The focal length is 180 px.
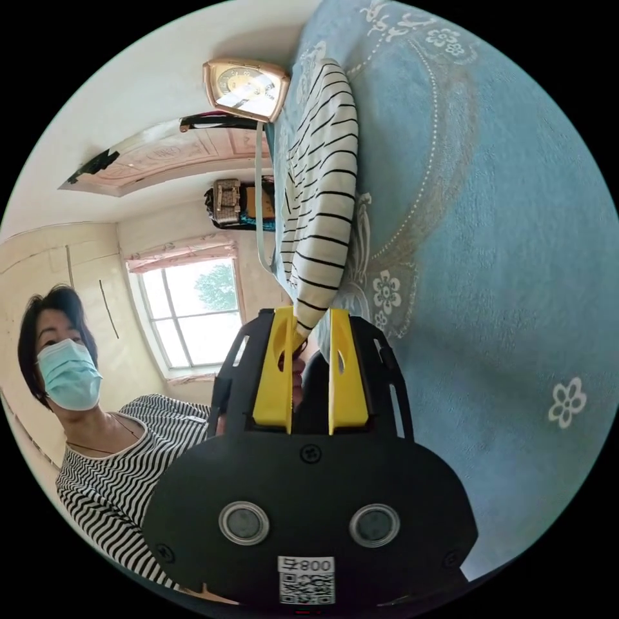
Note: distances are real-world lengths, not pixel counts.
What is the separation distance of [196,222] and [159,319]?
99.20 inches

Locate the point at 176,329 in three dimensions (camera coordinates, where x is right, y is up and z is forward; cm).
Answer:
(-334.6, -37.1, 367.9)

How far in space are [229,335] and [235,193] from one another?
10.198 ft

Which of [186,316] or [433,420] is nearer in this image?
[433,420]

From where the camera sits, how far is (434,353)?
109 mm

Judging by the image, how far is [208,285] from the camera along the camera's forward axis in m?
3.441

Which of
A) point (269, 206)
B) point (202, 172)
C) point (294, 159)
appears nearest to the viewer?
point (294, 159)

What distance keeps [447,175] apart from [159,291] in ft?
15.645

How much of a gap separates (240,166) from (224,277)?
7.489 feet

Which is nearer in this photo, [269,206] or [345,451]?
[345,451]

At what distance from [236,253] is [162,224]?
5.428 ft

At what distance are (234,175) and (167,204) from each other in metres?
1.629

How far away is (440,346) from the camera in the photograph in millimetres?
104

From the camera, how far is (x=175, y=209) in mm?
2441

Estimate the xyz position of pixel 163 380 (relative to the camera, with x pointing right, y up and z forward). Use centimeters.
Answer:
(-402.8, -175.9, 368.6)

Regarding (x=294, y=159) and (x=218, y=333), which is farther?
(x=218, y=333)

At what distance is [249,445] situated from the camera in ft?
0.148

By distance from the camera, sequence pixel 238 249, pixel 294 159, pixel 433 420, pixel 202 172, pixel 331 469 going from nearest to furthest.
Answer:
pixel 331 469 < pixel 433 420 < pixel 294 159 < pixel 202 172 < pixel 238 249

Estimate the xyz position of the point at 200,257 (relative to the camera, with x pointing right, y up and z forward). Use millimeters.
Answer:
(-2160, 1086, 2971)

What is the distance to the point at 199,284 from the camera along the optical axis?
3381 mm

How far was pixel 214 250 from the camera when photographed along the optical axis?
3.014 m

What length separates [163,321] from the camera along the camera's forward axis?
3517 mm

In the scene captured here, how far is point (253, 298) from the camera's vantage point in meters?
3.714
